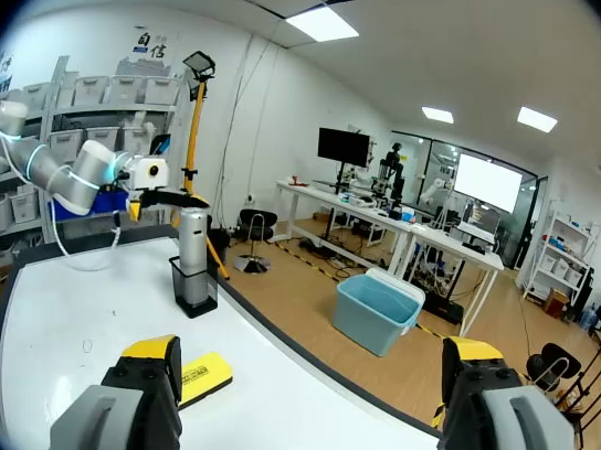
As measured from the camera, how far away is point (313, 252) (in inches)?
110.39

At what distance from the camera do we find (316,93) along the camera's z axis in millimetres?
3264

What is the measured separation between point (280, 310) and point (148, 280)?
4.289 ft

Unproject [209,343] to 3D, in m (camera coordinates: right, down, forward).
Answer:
(-0.156, 0.196, 0.334)

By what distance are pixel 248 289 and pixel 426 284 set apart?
6.330 ft

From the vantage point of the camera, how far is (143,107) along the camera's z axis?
1.311 m

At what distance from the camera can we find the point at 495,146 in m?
3.692

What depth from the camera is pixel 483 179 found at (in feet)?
4.908

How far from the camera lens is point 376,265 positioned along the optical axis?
2621 millimetres

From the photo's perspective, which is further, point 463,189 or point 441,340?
point 463,189

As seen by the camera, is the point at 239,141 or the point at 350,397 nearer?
the point at 350,397

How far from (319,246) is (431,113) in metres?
3.505

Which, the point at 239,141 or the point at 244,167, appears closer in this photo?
the point at 239,141

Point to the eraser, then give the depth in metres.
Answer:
(204, 377), 0.243 metres

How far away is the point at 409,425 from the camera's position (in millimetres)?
217

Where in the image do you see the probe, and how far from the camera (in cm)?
[193, 252], 37.8 cm

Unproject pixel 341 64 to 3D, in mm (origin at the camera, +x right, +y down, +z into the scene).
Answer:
(597, -2495, 2932)

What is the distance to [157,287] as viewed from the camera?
1.439 feet

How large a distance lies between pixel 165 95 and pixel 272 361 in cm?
194.9
